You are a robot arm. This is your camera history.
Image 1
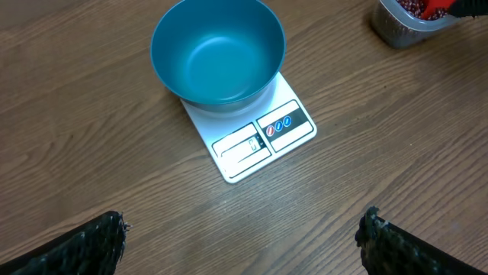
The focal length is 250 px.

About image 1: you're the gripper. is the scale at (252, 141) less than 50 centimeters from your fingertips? Yes.
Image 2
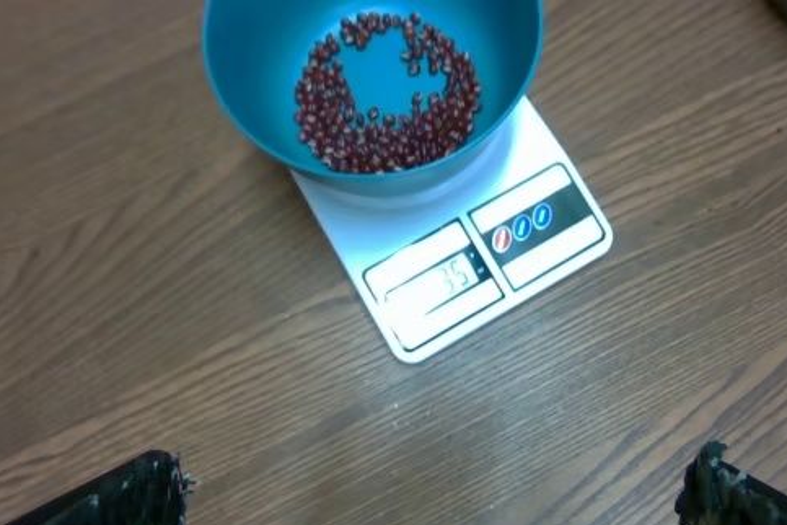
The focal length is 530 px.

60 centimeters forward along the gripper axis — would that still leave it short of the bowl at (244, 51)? No.
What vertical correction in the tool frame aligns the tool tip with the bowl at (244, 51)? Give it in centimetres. Up: 6.5 centimeters.
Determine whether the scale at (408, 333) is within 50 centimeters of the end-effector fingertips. Yes.
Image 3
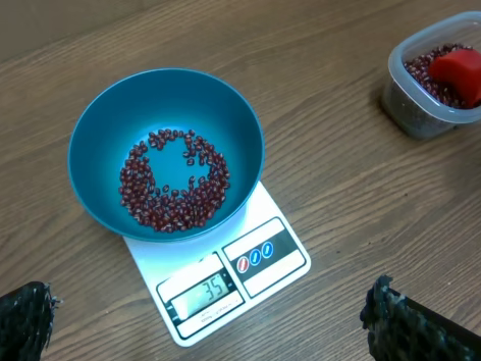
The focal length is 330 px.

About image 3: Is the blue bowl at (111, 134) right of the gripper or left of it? Left.
